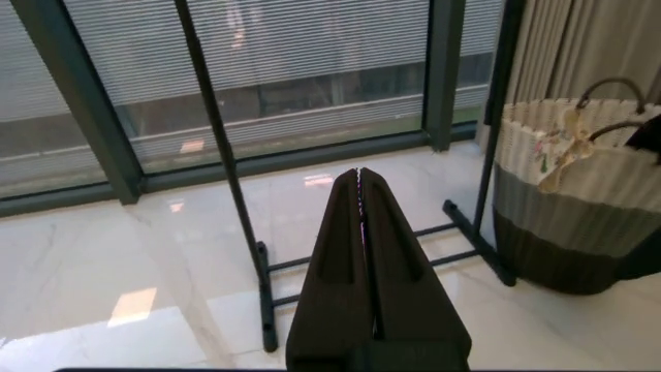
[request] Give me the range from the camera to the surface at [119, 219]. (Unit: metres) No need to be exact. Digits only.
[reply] 1.46
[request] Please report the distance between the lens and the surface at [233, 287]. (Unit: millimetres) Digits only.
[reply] 1099
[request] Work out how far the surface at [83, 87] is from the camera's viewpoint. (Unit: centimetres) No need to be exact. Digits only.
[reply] 129
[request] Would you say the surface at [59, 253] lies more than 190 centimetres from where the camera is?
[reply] No
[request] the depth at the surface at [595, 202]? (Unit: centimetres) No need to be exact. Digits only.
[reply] 81
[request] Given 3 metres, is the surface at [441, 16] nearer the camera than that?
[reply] Yes
